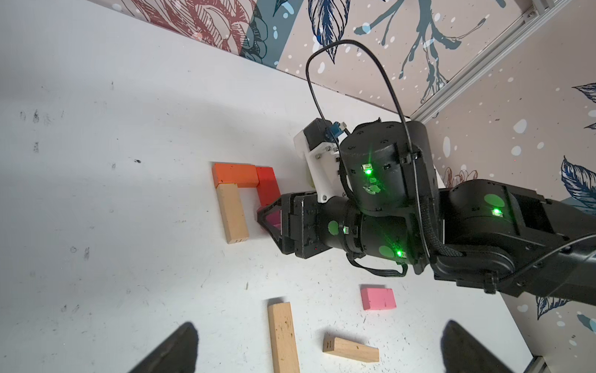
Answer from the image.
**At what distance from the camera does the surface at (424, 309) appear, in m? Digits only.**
0.445

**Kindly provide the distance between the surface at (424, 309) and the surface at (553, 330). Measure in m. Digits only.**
0.422

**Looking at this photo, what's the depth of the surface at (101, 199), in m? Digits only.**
0.281

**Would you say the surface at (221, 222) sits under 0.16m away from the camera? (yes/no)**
no

